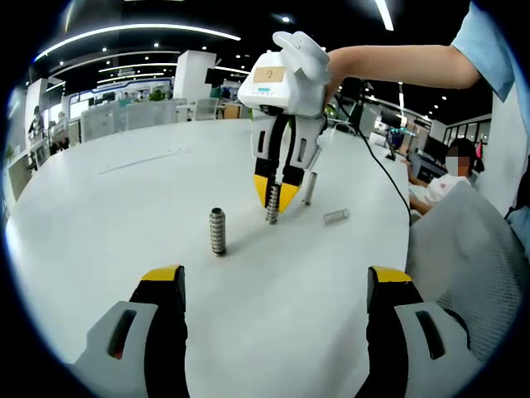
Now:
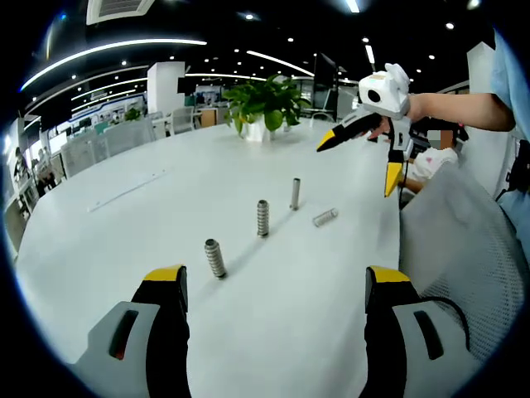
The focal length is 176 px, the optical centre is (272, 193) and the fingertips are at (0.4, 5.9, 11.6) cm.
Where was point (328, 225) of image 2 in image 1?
[338, 225]
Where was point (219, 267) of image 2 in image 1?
[220, 242]
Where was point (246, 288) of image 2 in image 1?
[245, 271]
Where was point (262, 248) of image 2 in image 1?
[268, 234]
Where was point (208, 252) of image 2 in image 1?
[212, 221]
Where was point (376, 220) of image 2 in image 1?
[386, 229]
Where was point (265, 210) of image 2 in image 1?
[278, 194]
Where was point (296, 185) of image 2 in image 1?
[312, 179]
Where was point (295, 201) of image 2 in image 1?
[308, 195]
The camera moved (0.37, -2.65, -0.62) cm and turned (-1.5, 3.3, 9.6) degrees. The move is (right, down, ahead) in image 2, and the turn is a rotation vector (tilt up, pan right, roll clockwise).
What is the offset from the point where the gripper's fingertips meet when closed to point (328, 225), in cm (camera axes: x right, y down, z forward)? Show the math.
In image 1: (338, 225)
Lens distortion: small
With the camera's turn undone = (338, 225) rotated by (1.5, -3.3, -9.6) degrees = (330, 209)
Disparity in y = 209 - 225 = -16 px
Pixels from centre = 209 - 193 = 16 px
Depth = (focal length × move down - pixels from centre × move ahead) / disparity = (176 × (-2.65) - 16 × (-0.62)) / (-16) = (-466.4 - (-9.92)) / (-16) = -456.48 / (-16) = 28.5 cm
Right of the camera ≈ 9.6 cm
Down from the camera ≈ 5.4 cm
From the fingertips = (right, down, depth) - fingertips = (9.6, 5.4, 28.5) - (0.4, 5.9, 11.6) = (9.2, -0.5, 16.9) cm
Between the fingers? no
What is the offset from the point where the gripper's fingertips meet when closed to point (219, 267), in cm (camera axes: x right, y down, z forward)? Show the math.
In image 1: (220, 242)
Lens distortion: too large to triangulate
Depth by eye ≈ 17.5 cm
Right of the camera ≈ -5.8 cm
Down from the camera ≈ 8.1 cm
From the fingertips = (right, down, depth) - fingertips = (-5.8, 8.1, 17.5) - (0.4, 5.9, 11.6) = (-6.2, 2.2, 5.9) cm
Between the fingers? no
